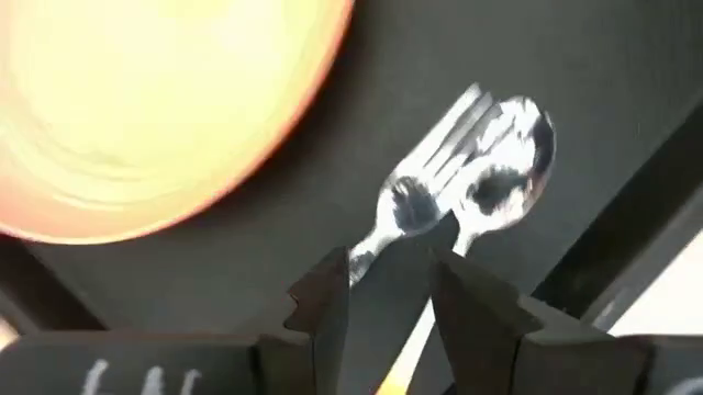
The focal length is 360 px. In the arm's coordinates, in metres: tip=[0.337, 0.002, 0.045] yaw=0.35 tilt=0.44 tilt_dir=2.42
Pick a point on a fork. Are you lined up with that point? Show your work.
Fork: pixel (423, 187)
Where the gripper would land: (401, 243)
Offset right in the picture ≈ 0.009 m
Offset up in the picture ≈ 0.025 m
Picture right, in the arm's axes = (cos(yaw), sin(yaw)) = (cos(0.35), sin(0.35)) = (0.939, 0.343)
Picture up, in the arm's axes = (-sin(yaw), cos(yaw)) = (-0.343, 0.939)
Move = offset right × picture right + offset up × picture up = 0.009 × (0.939, 0.343) + 0.025 × (-0.343, 0.939) = (0.000, 0.027) m
New position = tip + move = (0.337, 0.002) + (0.000, 0.027) = (0.337, 0.029) m
Distance to move = √(0.000² + 0.027²) = 0.027 m
Lined up (within 0.02 m)? 0.027 ≥ 0.02, so no
